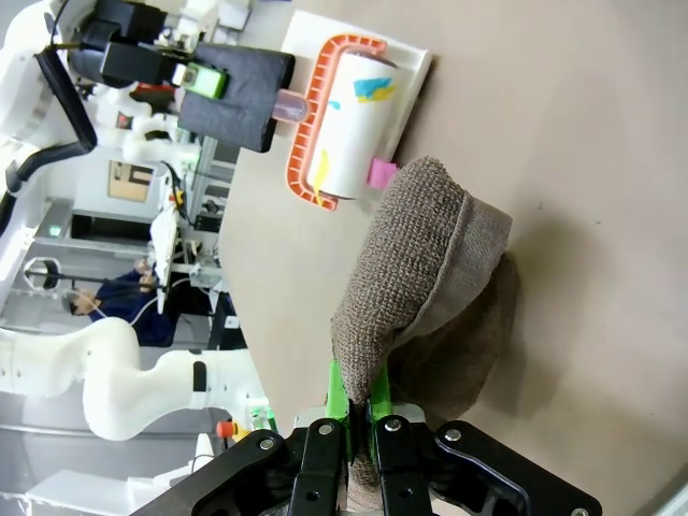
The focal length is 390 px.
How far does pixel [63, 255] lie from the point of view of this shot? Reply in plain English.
Looking through the camera, pixel [63, 255] is about 374.5 cm away.
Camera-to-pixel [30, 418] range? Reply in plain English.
Along the camera's viewing axis, pixel [30, 418] is 223.0 cm out.
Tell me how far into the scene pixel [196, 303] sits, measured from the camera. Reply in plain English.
Looking through the camera, pixel [196, 303] is about 240.1 cm away.
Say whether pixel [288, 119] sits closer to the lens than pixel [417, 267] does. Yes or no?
no
